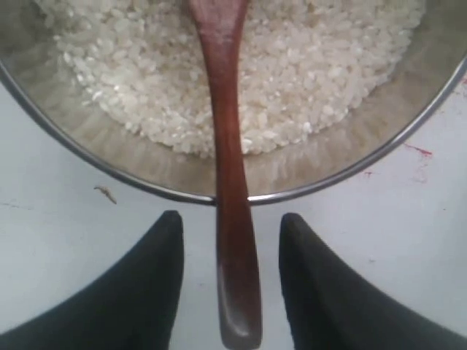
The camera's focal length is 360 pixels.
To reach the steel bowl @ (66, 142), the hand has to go left.
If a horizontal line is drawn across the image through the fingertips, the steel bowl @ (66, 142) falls above it.
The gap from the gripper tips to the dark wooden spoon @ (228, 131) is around 4.2 cm.
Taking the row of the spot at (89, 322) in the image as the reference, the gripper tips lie above it.
